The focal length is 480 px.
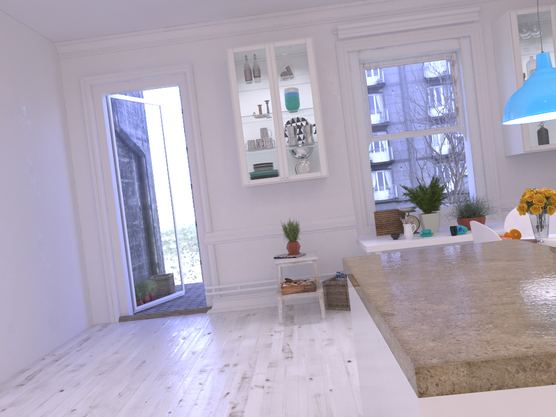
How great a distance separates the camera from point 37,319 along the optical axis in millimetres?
4069

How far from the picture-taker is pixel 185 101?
5021 millimetres

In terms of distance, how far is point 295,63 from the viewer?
14.8 ft

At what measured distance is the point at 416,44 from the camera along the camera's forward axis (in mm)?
4889

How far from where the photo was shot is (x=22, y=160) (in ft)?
13.5

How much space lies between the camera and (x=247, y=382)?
9.72 feet

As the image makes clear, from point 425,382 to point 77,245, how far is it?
482 centimetres

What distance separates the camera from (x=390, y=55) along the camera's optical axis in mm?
4907

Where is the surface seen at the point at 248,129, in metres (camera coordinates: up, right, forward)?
(0.74, -0.27, 4.56)

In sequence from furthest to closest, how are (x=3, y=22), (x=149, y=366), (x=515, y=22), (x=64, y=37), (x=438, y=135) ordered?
(x=438, y=135)
(x=64, y=37)
(x=515, y=22)
(x=3, y=22)
(x=149, y=366)

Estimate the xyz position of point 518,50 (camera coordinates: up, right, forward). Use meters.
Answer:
(1.45, 2.20, 4.43)

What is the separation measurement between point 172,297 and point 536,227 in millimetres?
4210

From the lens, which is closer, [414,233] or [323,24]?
[414,233]

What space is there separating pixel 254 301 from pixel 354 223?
4.28ft

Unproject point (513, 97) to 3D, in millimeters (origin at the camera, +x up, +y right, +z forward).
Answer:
(711, 1508, 3104)

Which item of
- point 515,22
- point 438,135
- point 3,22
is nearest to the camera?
point 3,22

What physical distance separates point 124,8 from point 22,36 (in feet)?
3.14

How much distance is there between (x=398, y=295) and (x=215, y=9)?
4125mm

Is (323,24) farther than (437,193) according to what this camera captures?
Yes

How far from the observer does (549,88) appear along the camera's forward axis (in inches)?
115

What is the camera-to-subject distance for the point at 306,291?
4.18 metres

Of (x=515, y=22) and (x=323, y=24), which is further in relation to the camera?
(x=323, y=24)

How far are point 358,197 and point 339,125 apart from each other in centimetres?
75
